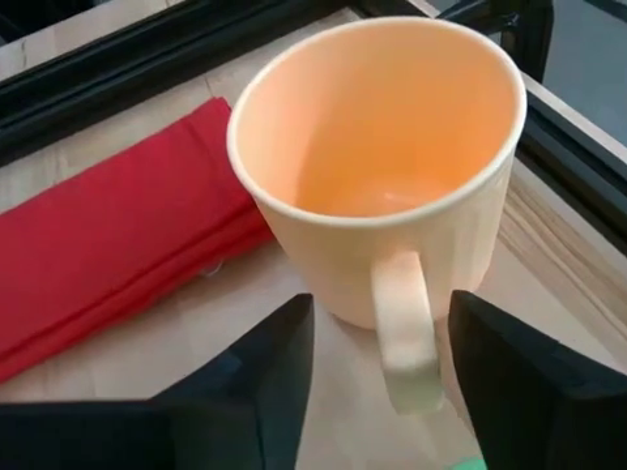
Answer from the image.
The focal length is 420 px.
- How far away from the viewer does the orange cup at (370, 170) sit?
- 18.3 centimeters
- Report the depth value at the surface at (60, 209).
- 24.6 centimeters
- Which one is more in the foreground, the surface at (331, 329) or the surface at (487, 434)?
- The surface at (487, 434)
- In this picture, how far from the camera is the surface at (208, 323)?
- 19.7 centimeters
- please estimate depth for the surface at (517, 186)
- 19.4 centimeters
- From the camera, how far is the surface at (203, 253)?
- 19.8 centimeters
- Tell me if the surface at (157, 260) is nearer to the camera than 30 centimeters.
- Yes
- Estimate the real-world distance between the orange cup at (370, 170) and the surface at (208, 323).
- 10.1 centimeters
